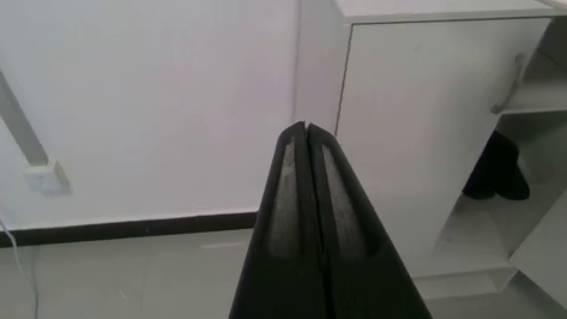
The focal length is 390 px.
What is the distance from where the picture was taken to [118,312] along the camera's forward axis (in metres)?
1.069

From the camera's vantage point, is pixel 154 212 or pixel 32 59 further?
pixel 154 212

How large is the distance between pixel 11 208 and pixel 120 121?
47.4cm

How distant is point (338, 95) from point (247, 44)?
0.324m

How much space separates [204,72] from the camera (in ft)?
2.754

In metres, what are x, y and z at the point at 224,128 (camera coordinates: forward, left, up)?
(0.964, 0.144, 0.076)

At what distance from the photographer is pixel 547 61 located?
0.868 m

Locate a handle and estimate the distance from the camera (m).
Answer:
[510,83], 0.595 m

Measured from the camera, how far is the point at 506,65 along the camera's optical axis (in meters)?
0.568

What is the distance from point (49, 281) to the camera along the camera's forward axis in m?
1.115

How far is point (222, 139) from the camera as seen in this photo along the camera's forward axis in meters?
0.990

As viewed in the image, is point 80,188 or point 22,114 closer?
point 22,114

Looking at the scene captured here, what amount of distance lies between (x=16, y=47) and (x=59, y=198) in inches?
18.74

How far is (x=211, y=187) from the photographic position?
1122 millimetres

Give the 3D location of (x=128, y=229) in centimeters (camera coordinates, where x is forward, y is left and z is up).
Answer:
(119.2, 47.5, -21.5)

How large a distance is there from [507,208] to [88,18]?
1103mm

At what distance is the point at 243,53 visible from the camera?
2.684 ft
